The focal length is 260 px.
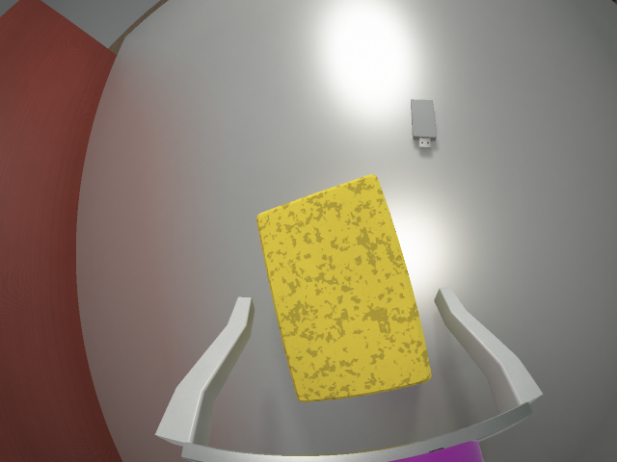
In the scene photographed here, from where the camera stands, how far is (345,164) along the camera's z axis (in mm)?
157

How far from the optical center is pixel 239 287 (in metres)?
0.17

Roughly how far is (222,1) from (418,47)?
330mm

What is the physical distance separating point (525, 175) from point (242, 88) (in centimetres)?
23.2

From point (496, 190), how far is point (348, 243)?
3.97 inches

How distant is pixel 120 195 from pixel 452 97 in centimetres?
33.4

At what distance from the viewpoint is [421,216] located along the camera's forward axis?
0.14 metres

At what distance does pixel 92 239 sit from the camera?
0.25 metres

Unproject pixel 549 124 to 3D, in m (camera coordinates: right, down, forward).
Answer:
(0.171, -0.075, 0.113)

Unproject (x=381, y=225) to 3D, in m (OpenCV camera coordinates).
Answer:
(0.030, -0.002, 0.104)

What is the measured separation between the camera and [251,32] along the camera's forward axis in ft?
0.72

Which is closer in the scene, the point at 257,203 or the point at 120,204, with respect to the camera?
the point at 257,203

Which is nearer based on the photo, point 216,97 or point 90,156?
point 216,97

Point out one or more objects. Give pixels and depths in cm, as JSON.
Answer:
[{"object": "plug", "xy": [423, 122], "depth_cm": 13.9}, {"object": "sponge", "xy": [342, 294], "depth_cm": 10.4}]

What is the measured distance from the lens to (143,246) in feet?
0.68

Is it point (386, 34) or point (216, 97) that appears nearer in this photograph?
point (386, 34)

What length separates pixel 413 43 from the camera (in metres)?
0.16

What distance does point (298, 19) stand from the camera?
0.20 meters
